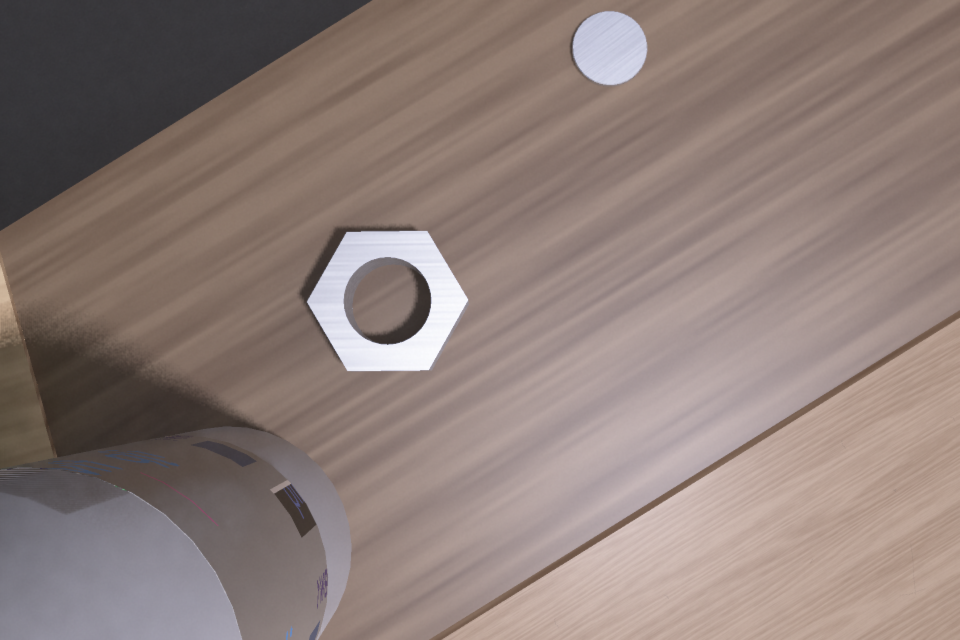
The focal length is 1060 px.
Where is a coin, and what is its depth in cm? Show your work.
Position in the image: (609, 48)
Edge pixels: (609, 11), (609, 86)
Apparent span = 86 - 11 = 75 px
True span ≈ 1.9 cm
Depth = focal length · true span / apparent span = 1060 · 1.9 / 75 = 26.9 cm
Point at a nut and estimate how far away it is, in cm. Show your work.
Position in the image: (345, 283)
Edge pixels: (308, 301), (467, 301)
Apparent span = 467 - 308 = 159 px
True span ≈ 3.7 cm
Depth = focal length · true span / apparent span = 1060 · 3.7 / 159 = 24.7 cm
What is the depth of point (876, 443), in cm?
85.8
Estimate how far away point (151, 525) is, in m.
0.14
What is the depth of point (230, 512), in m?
0.17
